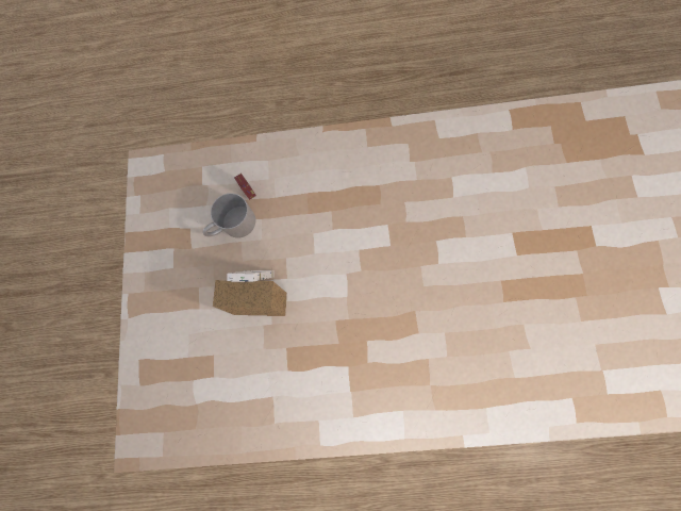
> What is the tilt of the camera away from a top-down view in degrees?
16 degrees.
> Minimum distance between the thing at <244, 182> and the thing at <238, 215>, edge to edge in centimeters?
1.6 cm.
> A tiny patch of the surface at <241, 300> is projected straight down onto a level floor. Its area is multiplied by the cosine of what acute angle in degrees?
0 degrees.
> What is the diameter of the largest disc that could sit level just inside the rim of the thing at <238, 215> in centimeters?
7.6 cm.
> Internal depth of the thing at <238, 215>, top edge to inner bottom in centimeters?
6.7 cm.
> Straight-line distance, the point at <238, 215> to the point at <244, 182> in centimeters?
8.3 cm.
